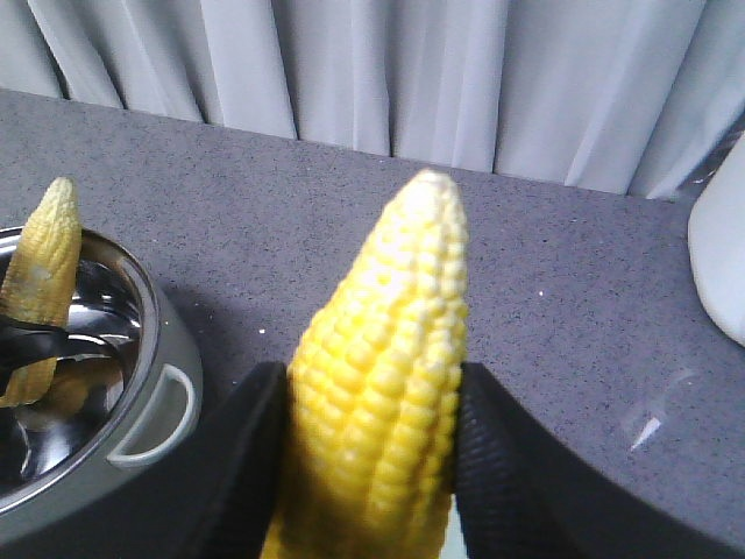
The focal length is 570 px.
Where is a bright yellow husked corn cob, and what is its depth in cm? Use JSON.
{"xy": [366, 483], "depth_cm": 10.4}
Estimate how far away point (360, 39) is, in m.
0.587
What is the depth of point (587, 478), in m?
0.077
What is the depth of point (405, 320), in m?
0.105
